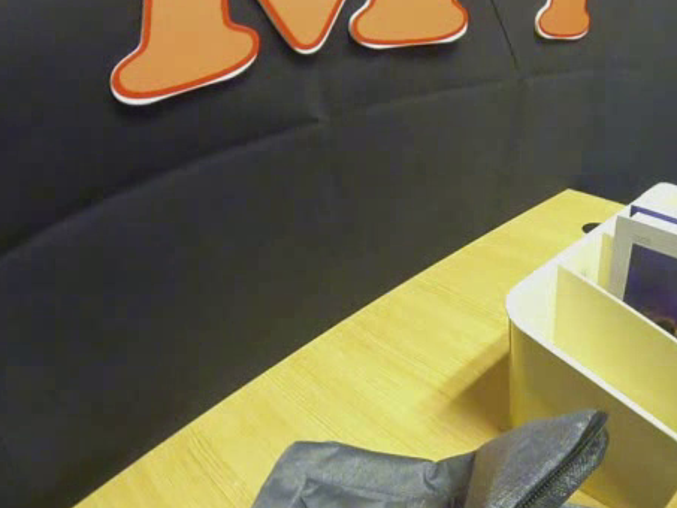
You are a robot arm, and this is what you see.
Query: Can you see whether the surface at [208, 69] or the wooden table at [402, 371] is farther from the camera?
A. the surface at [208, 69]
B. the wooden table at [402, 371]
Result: B. the wooden table at [402, 371]
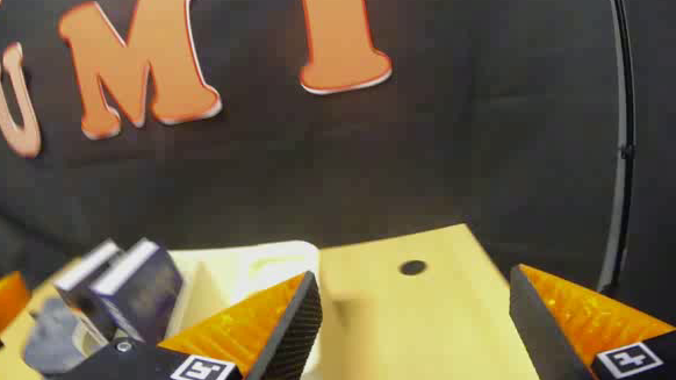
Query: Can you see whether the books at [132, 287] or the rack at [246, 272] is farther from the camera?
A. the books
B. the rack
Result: B. the rack
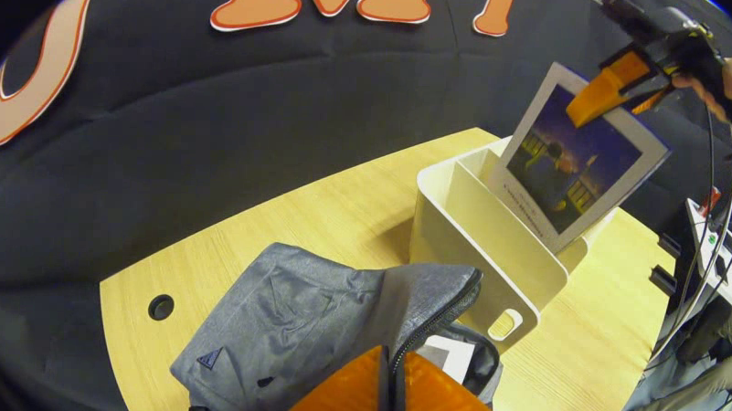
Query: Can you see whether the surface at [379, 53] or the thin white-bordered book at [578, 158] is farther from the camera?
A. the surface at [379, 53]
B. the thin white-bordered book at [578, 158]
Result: A. the surface at [379, 53]
